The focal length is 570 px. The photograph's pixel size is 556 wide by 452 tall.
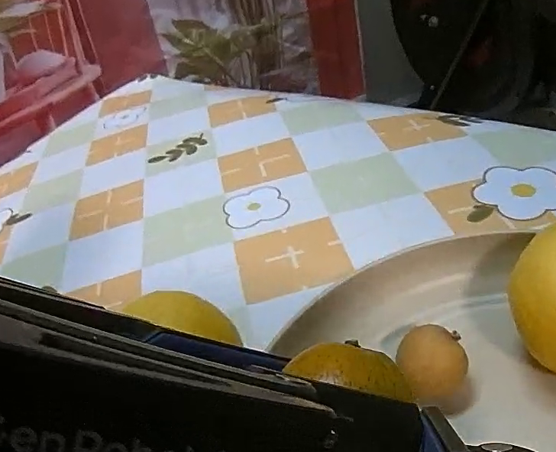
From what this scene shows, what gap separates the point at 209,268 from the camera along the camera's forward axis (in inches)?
11.88

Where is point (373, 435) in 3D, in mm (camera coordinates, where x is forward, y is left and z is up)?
(129, -22, -50)

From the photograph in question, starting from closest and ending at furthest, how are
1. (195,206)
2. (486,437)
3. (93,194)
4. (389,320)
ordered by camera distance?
(486,437) < (389,320) < (195,206) < (93,194)

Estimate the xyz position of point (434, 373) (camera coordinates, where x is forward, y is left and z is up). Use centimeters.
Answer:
(18.5, -5.3, -5.0)

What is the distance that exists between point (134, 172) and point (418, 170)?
0.211 meters

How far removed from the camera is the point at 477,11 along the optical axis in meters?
1.047

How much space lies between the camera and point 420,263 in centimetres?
23.2

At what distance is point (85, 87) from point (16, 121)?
133 mm

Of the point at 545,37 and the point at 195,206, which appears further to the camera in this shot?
the point at 545,37

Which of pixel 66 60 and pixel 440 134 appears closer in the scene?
pixel 440 134

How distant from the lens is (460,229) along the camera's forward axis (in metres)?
0.281

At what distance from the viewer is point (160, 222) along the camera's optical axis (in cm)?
35.2

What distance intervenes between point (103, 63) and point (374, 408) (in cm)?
91.2

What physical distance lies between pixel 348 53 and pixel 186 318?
990 mm

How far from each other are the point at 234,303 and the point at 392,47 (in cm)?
130.8

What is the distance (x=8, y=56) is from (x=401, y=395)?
2.958 ft

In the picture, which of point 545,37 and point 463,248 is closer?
point 463,248

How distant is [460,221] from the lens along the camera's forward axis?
0.286 m

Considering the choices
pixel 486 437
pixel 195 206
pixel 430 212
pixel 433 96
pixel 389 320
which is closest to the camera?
pixel 486 437

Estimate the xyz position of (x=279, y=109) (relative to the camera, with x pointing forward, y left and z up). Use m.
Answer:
(0.454, 0.000, 0.093)

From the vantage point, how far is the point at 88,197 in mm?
406

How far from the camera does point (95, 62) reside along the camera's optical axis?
91.3cm

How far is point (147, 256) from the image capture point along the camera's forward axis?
327 mm
